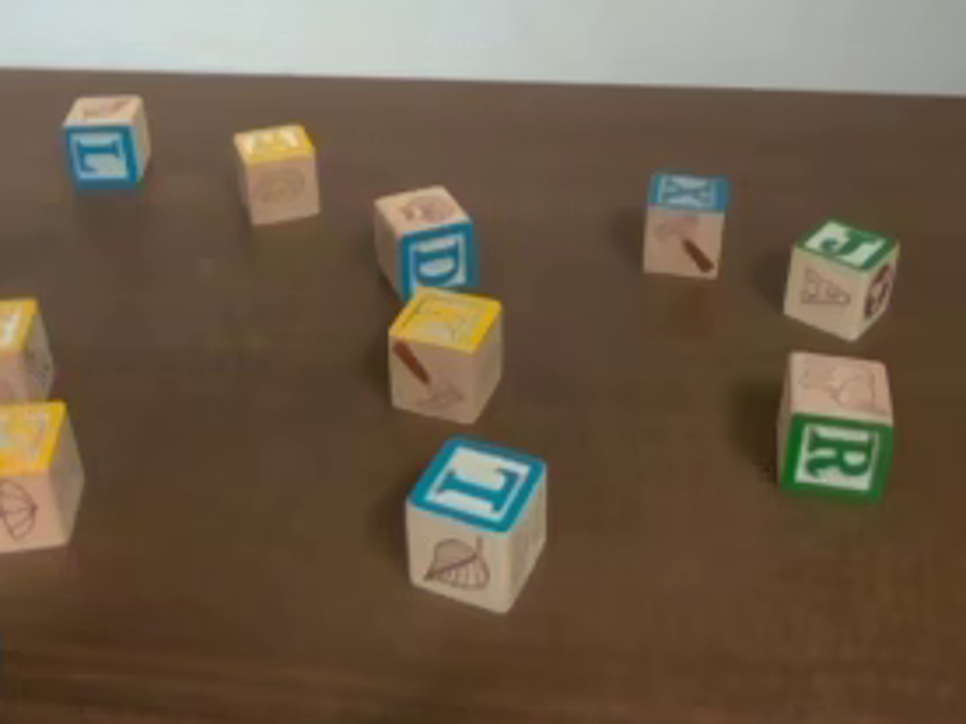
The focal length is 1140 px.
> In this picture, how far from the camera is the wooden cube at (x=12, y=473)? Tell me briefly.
The wooden cube at (x=12, y=473) sits about 12.4 inches away.
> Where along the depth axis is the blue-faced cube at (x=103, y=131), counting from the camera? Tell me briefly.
Roughly 20.1 inches.
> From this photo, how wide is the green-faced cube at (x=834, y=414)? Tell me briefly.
Best guess: 1.3 inches.
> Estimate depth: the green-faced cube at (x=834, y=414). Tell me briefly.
That's 13.3 inches.
